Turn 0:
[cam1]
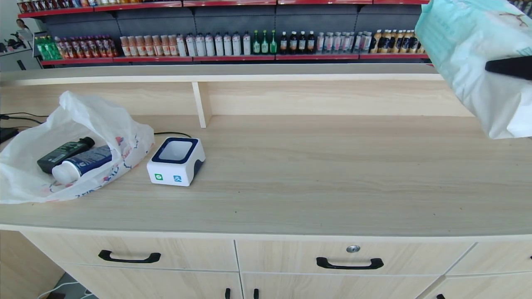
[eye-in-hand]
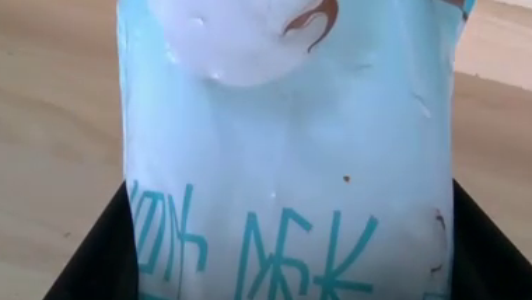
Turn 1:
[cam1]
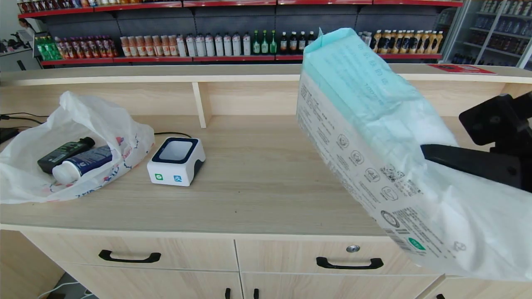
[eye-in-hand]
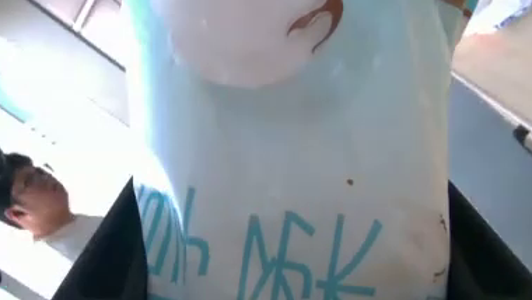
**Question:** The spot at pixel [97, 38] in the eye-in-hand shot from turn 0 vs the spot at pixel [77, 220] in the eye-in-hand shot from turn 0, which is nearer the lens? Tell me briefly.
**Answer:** Looks like the spot at pixel [77, 220] in the eye-in-hand shot from turn 0.

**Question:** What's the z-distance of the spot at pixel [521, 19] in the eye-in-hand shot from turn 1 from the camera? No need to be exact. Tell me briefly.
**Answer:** Somewhere near 20 inches.

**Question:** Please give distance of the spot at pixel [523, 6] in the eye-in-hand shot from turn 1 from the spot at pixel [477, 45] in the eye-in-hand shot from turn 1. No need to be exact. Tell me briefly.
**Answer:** My estimate is 3 inches.

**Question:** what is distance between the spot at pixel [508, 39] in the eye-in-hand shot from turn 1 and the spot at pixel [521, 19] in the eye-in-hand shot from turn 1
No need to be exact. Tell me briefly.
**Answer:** I'd say 1 inch.

